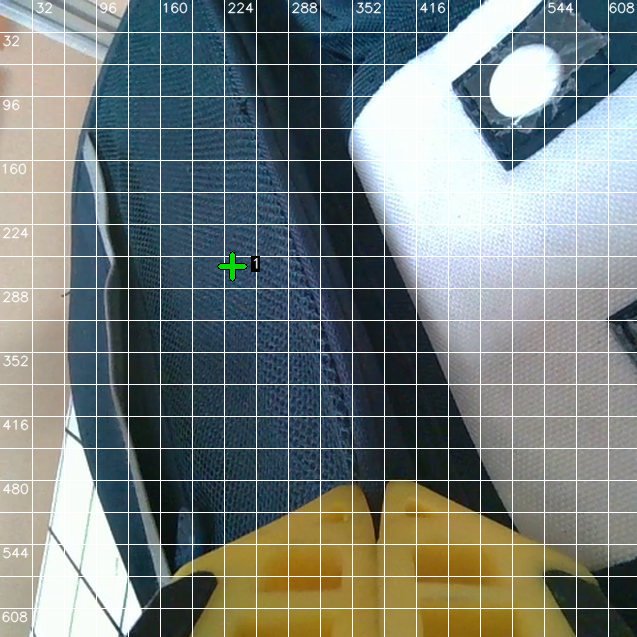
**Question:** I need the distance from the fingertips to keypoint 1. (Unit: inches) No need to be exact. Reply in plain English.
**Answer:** Distance from the fingertips to keypoint 1: 3 in.

